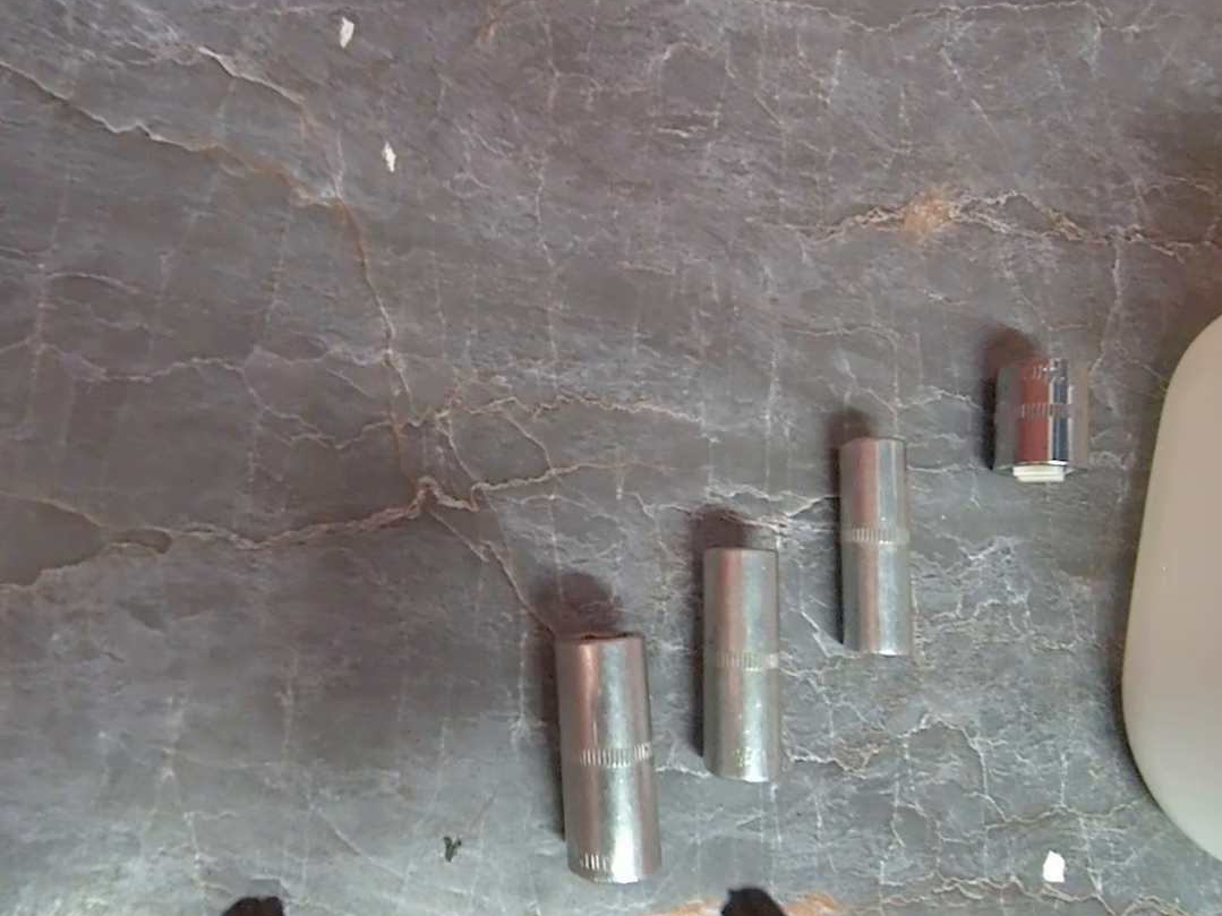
If the image is turned a quarter turn clockwise, does the slim socket at (873, 459) end up higher or lower than the long silver socket at (609, 775)?

Lower.

Would nudging the long silver socket at (609, 775) rightward in the camera's view give it more room from the slim socket at (873, 459)?

No.

